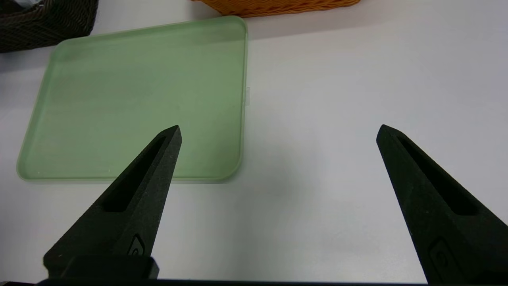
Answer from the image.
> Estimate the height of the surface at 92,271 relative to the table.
27.6 cm
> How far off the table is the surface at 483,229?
24.6 cm
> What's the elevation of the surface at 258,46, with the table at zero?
0.0 cm
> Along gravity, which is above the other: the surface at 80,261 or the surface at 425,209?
the surface at 80,261
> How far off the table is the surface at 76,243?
27.1 cm
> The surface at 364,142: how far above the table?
0.0 cm
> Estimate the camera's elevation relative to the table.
32.8 cm
